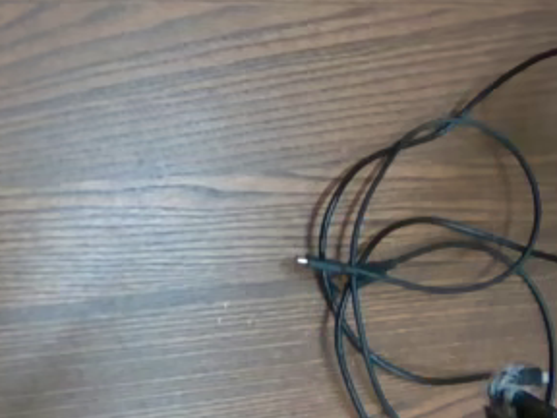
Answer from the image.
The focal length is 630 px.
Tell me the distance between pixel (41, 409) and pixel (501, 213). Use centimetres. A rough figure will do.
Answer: 36
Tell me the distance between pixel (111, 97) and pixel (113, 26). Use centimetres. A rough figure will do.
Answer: 5
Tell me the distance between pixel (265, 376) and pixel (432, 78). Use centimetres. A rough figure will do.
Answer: 25
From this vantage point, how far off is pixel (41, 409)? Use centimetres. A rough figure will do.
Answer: 36
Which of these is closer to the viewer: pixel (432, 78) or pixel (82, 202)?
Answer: pixel (82, 202)
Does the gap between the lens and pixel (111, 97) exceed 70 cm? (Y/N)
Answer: N
